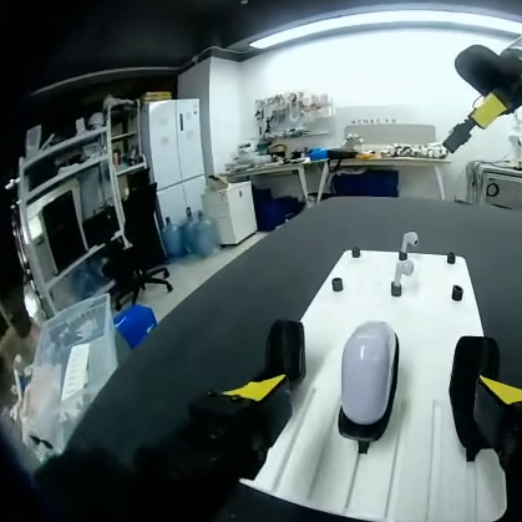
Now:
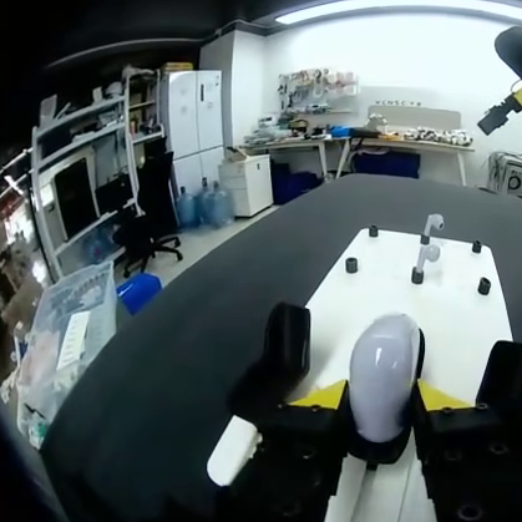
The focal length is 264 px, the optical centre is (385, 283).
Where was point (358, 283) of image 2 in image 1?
[344, 300]
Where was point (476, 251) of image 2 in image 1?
[450, 262]
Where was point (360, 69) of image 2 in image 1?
[334, 91]
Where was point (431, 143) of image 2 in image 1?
[408, 159]
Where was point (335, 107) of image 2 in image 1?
[312, 130]
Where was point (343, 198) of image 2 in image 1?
[326, 223]
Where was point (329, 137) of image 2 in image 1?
[308, 160]
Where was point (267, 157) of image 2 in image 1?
[248, 184]
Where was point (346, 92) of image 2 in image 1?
[322, 114]
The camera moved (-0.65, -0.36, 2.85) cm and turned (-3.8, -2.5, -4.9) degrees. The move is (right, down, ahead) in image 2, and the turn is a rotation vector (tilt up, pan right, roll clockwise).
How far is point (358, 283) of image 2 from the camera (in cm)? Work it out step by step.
In image 1: (344, 300)
Lens distortion: small
Without the rotation = (344, 300) rotated by (3.8, 2.5, 4.9) degrees = (355, 279)
Disparity in y = 279 - 283 = -4 px, too small to triangulate
Estimated depth ~ 22.7 cm
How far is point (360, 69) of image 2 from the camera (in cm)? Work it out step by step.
In image 1: (334, 91)
Lens distortion: too large to triangulate
Estimated depth ~ 232.6 cm
